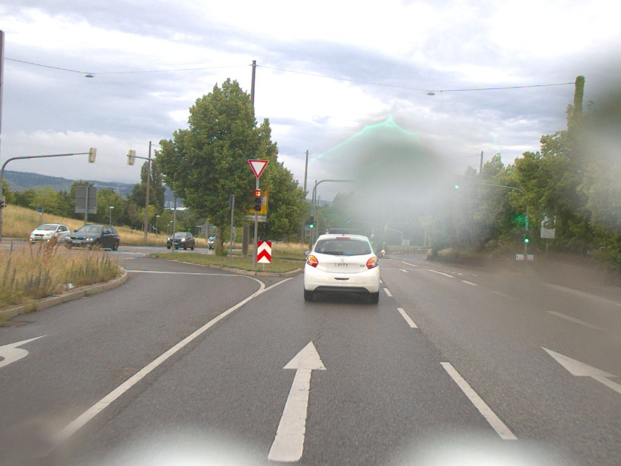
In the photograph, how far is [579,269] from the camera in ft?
113

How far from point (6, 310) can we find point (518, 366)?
792 cm

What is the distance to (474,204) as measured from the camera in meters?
61.6

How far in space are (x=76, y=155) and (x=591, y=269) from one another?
3456 cm

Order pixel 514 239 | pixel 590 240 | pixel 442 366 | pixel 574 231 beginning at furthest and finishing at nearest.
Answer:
1. pixel 514 239
2. pixel 574 231
3. pixel 590 240
4. pixel 442 366

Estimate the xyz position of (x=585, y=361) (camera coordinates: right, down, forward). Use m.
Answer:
(3.47, 1.54, 8.37)

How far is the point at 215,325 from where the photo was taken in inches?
425

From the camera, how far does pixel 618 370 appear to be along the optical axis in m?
7.70

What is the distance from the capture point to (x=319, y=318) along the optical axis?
1192 centimetres

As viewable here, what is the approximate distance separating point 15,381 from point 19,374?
0.30 metres

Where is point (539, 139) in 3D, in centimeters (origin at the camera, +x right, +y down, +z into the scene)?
(1340, -519, 3863)

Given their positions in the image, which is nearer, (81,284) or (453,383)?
(453,383)

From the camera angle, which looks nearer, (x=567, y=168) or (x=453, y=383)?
(x=453, y=383)

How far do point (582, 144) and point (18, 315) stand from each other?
3227 centimetres

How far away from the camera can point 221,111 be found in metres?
37.8

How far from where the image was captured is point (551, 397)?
641 cm

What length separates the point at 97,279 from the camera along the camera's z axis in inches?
633

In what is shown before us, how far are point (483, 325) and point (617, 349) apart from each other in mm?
2446

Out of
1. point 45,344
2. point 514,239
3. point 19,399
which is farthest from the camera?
point 514,239

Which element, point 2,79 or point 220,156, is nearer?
point 2,79

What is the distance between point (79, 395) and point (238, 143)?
105 ft

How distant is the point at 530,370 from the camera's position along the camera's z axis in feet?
24.9

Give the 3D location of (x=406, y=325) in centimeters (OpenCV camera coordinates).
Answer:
(161, 148, 1124)
